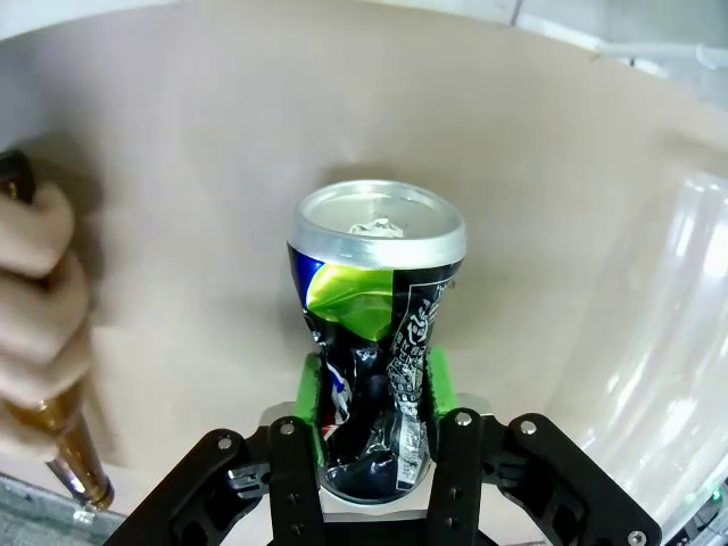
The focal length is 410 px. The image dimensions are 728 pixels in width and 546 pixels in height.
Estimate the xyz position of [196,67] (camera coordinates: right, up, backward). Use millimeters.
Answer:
(-53, 68, -112)

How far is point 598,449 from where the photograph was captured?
20.7 centimetres

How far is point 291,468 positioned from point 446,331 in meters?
0.091

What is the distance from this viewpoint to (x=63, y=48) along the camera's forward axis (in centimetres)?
10.1

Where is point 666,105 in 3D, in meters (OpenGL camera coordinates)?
(0.116, 0.068, -0.118)

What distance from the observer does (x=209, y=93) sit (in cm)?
11.6

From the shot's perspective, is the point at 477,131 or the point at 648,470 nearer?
the point at 477,131

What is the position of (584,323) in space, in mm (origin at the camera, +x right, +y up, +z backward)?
(96, -18, -163)

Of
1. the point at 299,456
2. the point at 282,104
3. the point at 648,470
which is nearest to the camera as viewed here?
the point at 299,456

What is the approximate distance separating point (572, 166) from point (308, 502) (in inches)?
5.25

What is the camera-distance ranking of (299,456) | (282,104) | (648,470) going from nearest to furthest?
1. (299,456)
2. (282,104)
3. (648,470)

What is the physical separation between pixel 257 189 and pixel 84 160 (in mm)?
69

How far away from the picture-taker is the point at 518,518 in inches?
9.33

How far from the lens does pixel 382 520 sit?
0.083 meters

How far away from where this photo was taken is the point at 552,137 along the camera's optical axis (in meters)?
0.126

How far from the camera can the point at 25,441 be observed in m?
0.124

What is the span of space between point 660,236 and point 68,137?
23.8 cm

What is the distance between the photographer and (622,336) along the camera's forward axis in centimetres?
16.7

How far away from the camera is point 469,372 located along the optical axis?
0.172 m

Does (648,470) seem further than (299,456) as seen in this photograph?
Yes

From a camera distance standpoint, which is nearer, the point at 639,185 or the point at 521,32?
the point at 521,32

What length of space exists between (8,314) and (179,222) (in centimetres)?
6.9

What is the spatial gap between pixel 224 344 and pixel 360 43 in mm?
122
